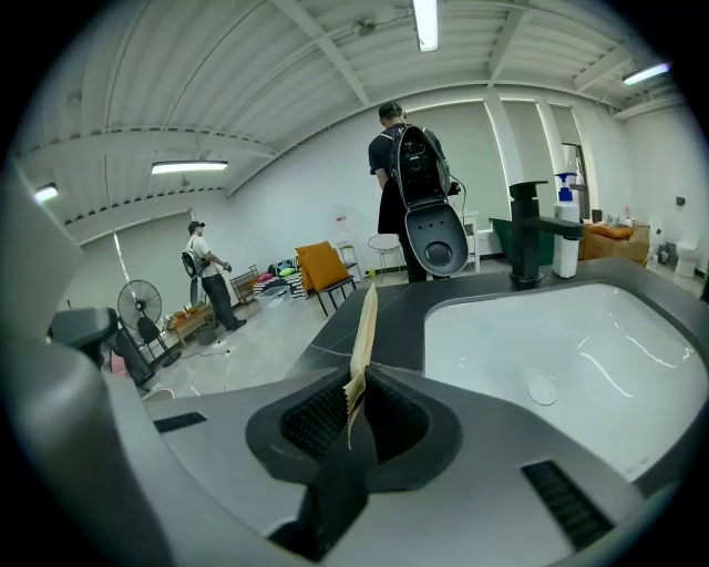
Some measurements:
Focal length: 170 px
### I'd like the distance from the camera to the black rectangular sink counter at (393, 310). Round it.
around 0.3 m

